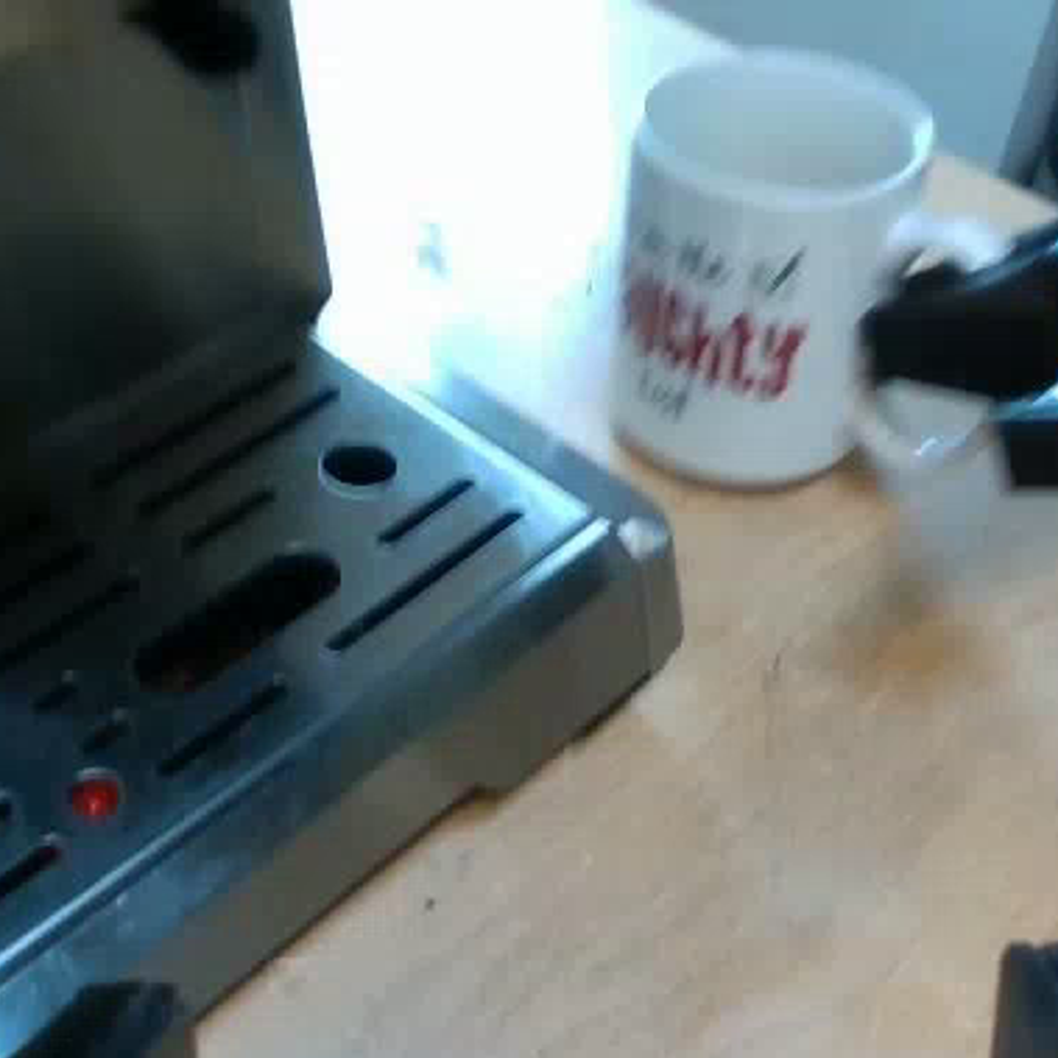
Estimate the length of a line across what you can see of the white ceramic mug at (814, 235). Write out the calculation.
Actual size ≈ 11.7 cm
Edge pixels: (793, 479), (830, 59)
Apparent size = sqrt((830 - 793)^2 + (479 - 59)^2) = 422 px
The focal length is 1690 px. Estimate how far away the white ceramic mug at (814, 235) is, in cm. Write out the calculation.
Distance = focal length * actual size / apparent size = 1690 * 11.7 / 422 = 46.9 cm
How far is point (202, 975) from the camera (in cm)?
34.9
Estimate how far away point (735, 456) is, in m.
0.501
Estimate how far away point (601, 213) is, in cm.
59.7
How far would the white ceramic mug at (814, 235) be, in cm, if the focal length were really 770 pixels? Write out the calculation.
Distance = focal length * actual size / apparent size = 770 * 11.7 / 422 = 21.3 cm
